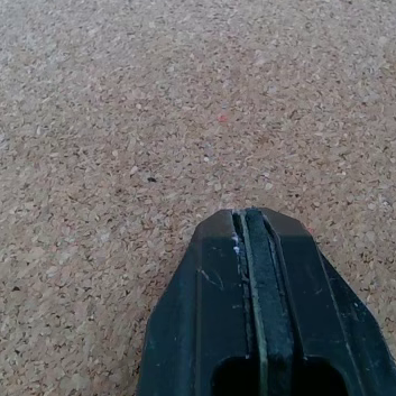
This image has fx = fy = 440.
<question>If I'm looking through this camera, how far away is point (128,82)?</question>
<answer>5.5 inches</answer>
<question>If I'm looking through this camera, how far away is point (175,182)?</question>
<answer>4.6 inches</answer>
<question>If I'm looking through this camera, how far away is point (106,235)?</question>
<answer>4.2 inches</answer>
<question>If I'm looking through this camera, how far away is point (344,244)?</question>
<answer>4.1 inches</answer>
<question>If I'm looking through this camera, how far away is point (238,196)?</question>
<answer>4.4 inches</answer>
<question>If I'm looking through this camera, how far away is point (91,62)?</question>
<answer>5.8 inches</answer>
